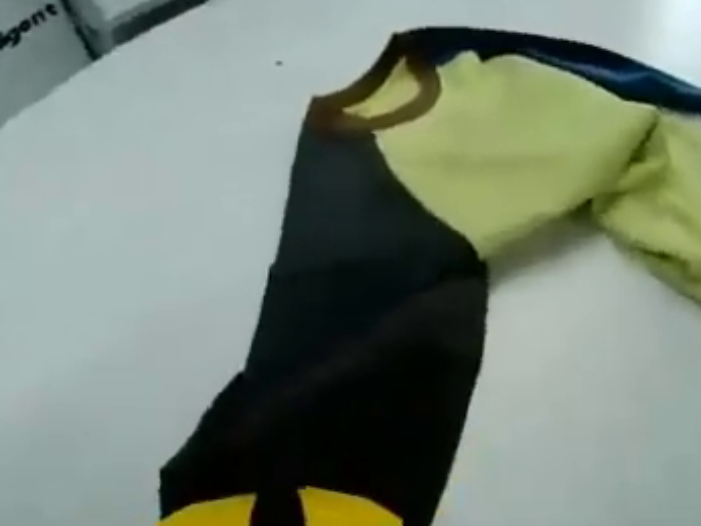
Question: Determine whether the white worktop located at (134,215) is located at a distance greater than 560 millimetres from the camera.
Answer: no

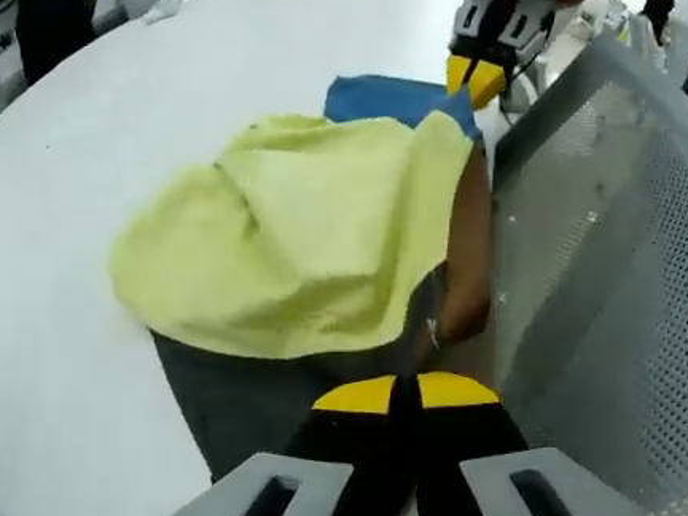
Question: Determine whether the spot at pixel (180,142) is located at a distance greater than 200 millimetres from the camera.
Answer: yes

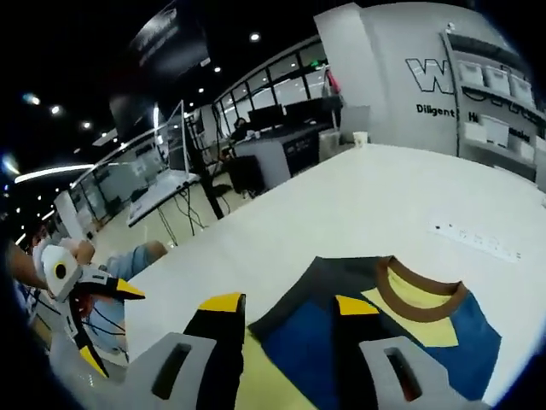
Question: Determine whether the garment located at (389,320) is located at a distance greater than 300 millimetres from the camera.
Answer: no

